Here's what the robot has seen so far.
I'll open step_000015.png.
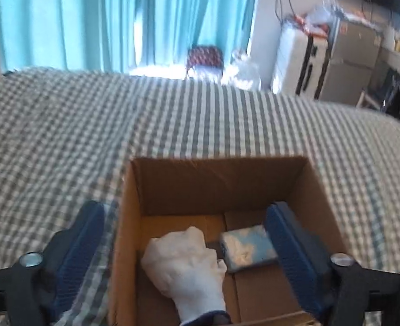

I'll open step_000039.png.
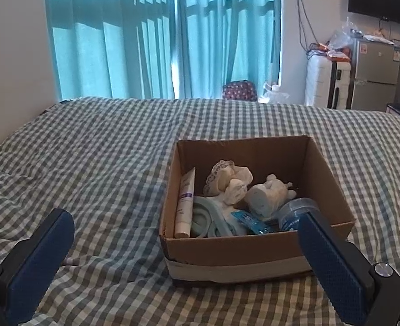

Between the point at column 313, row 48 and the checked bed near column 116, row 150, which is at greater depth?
The point at column 313, row 48
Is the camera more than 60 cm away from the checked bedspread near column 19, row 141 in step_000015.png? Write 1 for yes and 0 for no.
0
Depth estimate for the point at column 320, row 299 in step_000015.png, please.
Approx. 7.2 cm
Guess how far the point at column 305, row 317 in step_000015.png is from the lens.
Approx. 19.5 cm
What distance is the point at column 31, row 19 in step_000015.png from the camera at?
Approx. 74.2 cm
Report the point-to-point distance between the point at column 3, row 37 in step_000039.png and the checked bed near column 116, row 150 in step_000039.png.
Approx. 44.4 cm
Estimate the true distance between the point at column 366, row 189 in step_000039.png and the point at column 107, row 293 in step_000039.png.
Approx. 45.1 cm
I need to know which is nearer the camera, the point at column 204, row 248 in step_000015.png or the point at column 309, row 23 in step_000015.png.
The point at column 204, row 248 in step_000015.png
